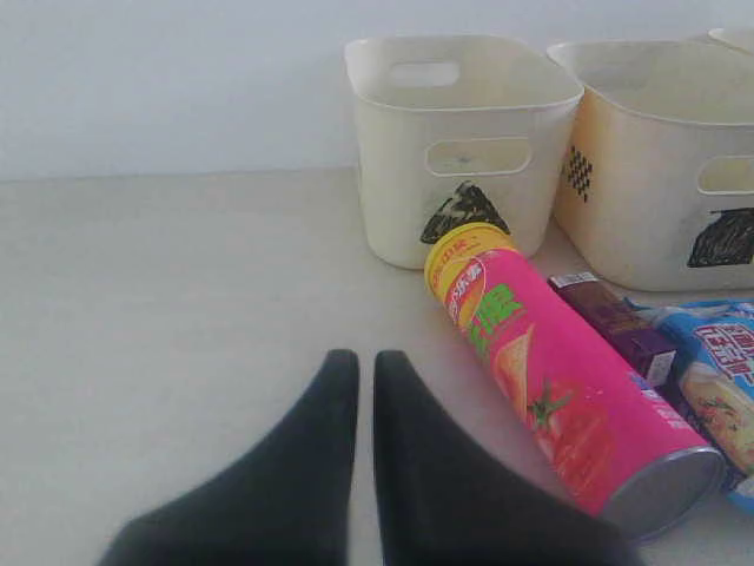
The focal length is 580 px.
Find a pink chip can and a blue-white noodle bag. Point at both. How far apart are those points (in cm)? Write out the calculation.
Pink chip can: at (566, 384), depth ≈ 30.3 cm
Blue-white noodle bag: at (719, 389), depth ≈ 30.3 cm
Gap in the image plane ≈ 7.9 cm
Depth gap = 30.3 - 30.3 = 0.0 cm
Total distance = √(gap in the image plane² + depth gap²) = √(7.9² + 0.0²) = 7.9 cm
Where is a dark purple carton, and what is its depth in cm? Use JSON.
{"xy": [619, 331], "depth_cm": 33.1}
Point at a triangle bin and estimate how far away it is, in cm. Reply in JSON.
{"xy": [454, 153], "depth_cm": 47.0}
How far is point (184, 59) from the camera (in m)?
0.597
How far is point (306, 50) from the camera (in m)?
0.608
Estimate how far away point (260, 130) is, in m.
0.647
